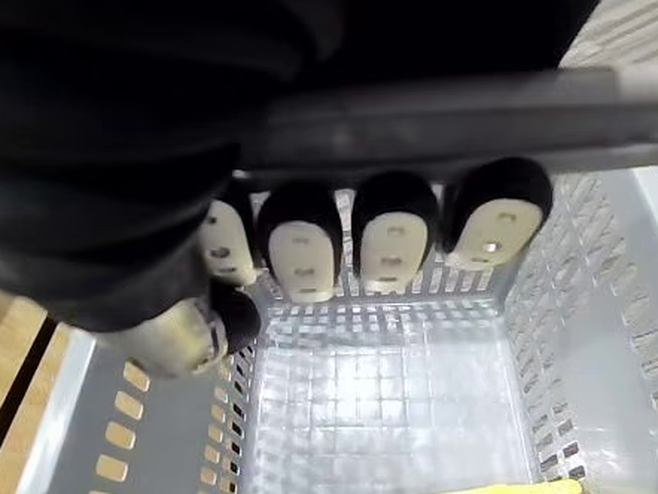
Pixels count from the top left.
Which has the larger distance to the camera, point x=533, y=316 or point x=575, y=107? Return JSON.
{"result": "point x=533, y=316"}
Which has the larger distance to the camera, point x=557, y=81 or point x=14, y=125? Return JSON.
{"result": "point x=557, y=81"}
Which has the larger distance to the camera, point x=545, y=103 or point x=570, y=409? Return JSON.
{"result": "point x=570, y=409"}
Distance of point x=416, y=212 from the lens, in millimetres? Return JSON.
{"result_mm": 76}
